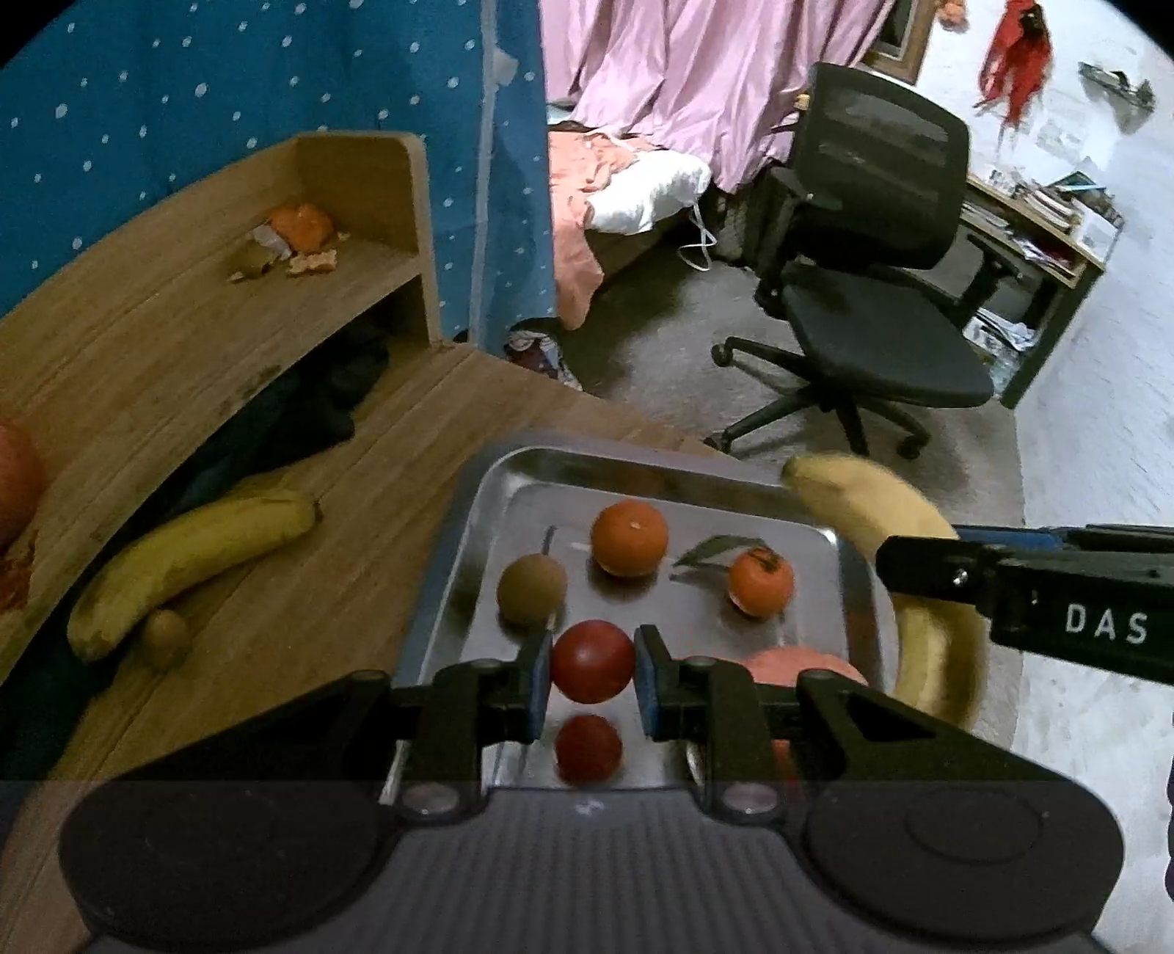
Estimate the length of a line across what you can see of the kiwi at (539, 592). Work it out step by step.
Real size: about 2.8 cm
Endpoints: (496, 592), (566, 592)
Size in pixels = 566 - 496 = 70 px
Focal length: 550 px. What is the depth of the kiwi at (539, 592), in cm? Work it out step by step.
Depth = focal length * real size / size in pixels = 550 * 2.8 / 70 = 22.0 cm
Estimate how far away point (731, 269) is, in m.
1.851
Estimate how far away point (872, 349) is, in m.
0.937
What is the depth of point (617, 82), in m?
1.642
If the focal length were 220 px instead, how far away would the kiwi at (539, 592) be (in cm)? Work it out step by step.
Depth = focal length * real size / size in pixels = 220 * 2.8 / 70 = 8.8 cm
